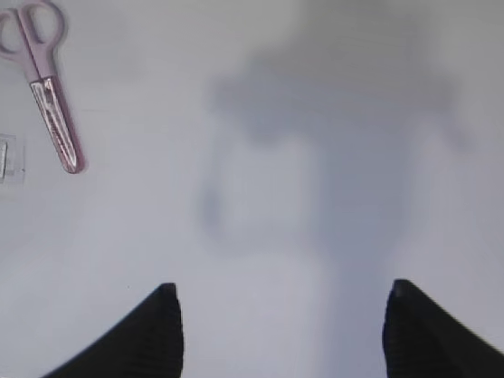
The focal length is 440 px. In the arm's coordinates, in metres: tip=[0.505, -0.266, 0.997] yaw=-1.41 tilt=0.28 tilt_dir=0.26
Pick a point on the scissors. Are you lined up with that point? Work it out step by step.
Scissors: at (35, 53)
Going straight down, the gripper lands at: (284, 195)
Gap right in the image: about -0.175 m
Gap up in the image: about 0.098 m
Image right, in the arm's axes = (cos(yaw), sin(yaw)) = (cos(-1.41), sin(-1.41)) = (0.160, -0.987)
Image up, in the arm's axes = (-sin(yaw), cos(yaw)) = (0.987, 0.160)
Move = gap right * image right + gap up * image up = -0.175 * (0.160, -0.987) + 0.098 * (0.987, 0.160) = (0.069, 0.188) m
New position = tip + move = (0.505, -0.266) + (0.069, 0.188) = (0.574, -0.078) m
Distance to move = sqrt(0.069^2 + 0.188^2) = 0.200 m
Lined up (within 0.02 m)? 0.200 >= 0.02, so no
